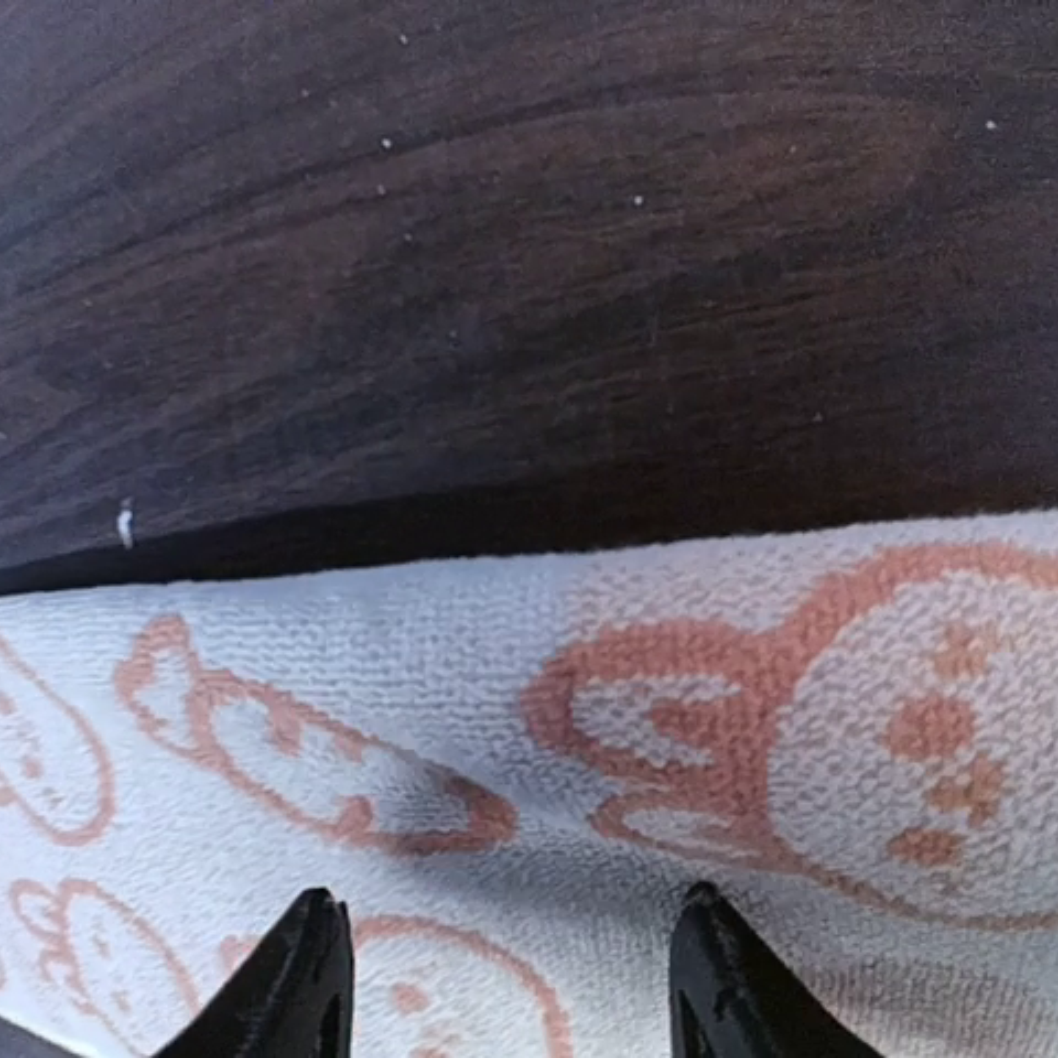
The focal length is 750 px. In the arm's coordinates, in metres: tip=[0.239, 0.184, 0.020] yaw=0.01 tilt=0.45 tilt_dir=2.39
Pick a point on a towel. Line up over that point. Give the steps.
Towel: at (904, 732)
Where the gripper would land: (524, 897)
Gap right in the image ≈ 0.048 m
Gap up in the image ≈ 0.032 m
Image right, in the arm's axes = (cos(yaw), sin(yaw)) = (cos(0.01), sin(0.01)) = (1.000, 0.010)
Image up, in the arm's axes = (-sin(yaw), cos(yaw)) = (-0.010, 1.000)
Move = gap right · image right + gap up · image up = 0.048 · (1.000, 0.010) + 0.032 · (-0.010, 1.000) = (0.048, 0.032) m
Goal = tip + move = (0.239, 0.184) + (0.048, 0.032) = (0.287, 0.216) m
Length of the move = √(0.048² + 0.032²) = 0.058 m
Lined up already (within 0.02 m)? 0.058 ≥ 0.02, so no
